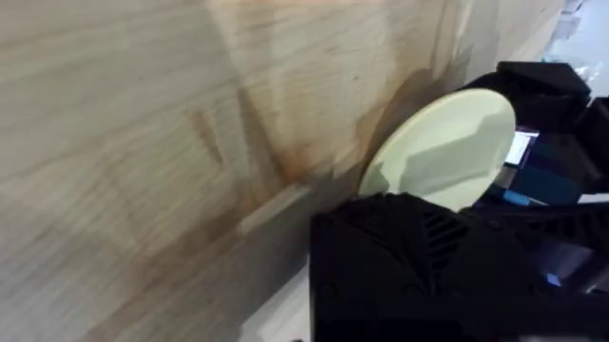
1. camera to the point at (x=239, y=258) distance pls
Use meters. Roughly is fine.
0.13 m
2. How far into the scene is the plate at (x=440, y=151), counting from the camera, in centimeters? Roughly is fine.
19 cm
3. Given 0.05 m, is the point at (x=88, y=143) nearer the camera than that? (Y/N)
N
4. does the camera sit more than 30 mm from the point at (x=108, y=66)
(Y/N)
Y
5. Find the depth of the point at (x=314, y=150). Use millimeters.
141 mm
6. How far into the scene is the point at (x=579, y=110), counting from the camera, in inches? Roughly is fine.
10 in
